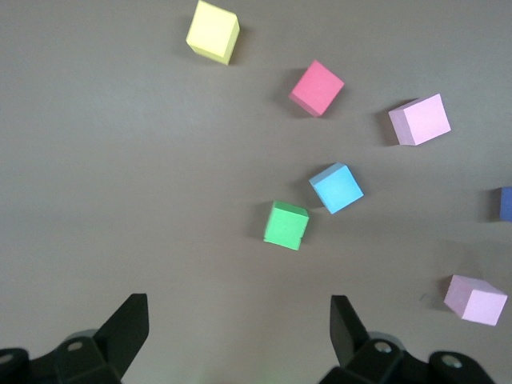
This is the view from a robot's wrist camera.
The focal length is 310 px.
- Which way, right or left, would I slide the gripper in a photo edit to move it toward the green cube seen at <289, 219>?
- right
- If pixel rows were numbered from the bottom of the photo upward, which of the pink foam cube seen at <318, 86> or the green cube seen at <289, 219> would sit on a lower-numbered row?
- the green cube
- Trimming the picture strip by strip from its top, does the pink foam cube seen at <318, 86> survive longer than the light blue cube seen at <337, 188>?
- no
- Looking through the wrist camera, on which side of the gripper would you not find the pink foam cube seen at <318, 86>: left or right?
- left
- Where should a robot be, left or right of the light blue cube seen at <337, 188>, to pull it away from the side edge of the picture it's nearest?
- left
